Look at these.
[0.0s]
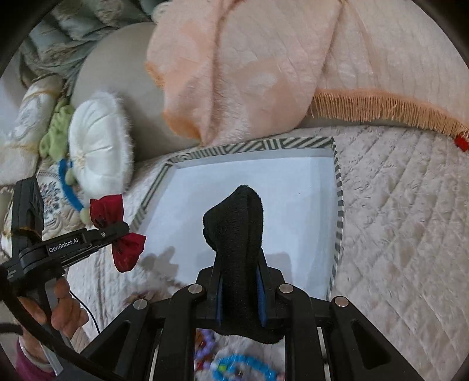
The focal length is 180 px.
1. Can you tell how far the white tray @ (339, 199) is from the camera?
roughly 16.7 cm
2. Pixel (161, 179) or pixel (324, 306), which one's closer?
pixel (324, 306)
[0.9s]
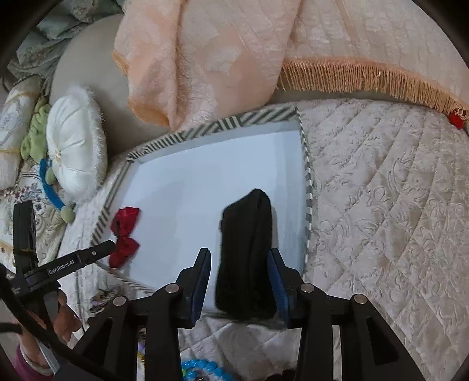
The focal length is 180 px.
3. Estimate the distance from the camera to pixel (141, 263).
roughly 21.2 cm
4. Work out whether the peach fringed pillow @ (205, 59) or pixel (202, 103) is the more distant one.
pixel (202, 103)
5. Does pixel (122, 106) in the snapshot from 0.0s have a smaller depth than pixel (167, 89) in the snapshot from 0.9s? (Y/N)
N
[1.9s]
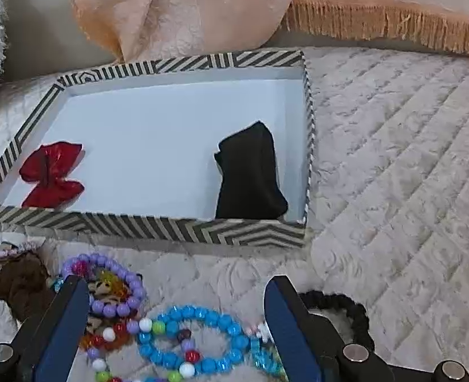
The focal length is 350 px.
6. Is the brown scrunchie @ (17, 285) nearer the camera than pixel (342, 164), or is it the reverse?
the brown scrunchie @ (17, 285)
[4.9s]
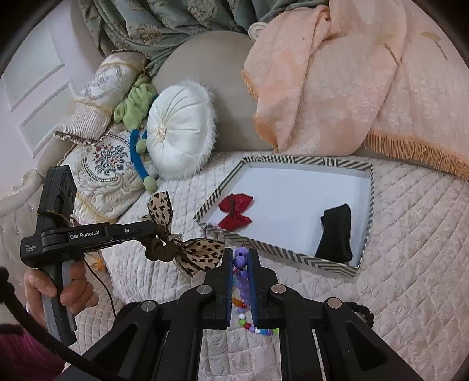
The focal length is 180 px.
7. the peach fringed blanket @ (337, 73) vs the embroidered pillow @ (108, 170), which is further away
the embroidered pillow
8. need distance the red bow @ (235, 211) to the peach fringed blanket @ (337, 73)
roughly 39.1 cm
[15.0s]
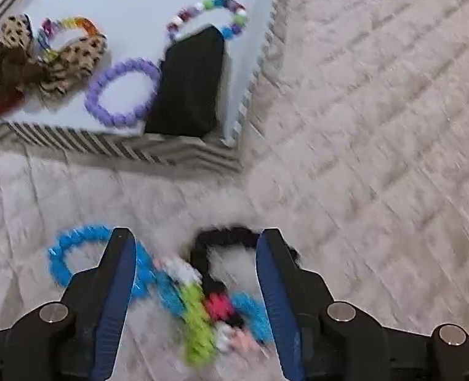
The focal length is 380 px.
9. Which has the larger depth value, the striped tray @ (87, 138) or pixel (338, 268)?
the striped tray @ (87, 138)
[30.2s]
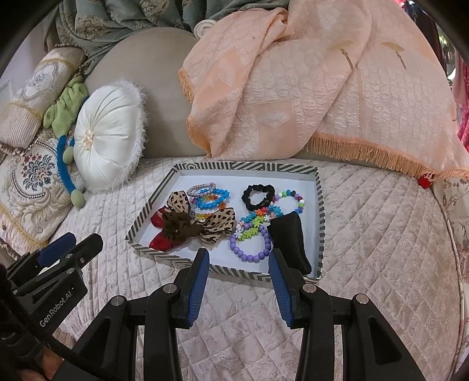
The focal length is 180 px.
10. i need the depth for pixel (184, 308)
roughly 6.8 cm
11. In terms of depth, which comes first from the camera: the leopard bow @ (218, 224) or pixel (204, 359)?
pixel (204, 359)
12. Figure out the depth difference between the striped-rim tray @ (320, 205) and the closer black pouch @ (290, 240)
roughly 5.2 cm
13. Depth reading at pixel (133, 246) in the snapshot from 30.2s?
roughly 29.0 cm
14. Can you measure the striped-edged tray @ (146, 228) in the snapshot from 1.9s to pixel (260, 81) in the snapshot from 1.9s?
roughly 23.0 cm
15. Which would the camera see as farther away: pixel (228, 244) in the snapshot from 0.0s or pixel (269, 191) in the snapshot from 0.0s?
pixel (269, 191) in the snapshot from 0.0s
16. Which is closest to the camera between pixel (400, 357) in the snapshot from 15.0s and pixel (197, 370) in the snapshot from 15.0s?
pixel (400, 357) in the snapshot from 15.0s
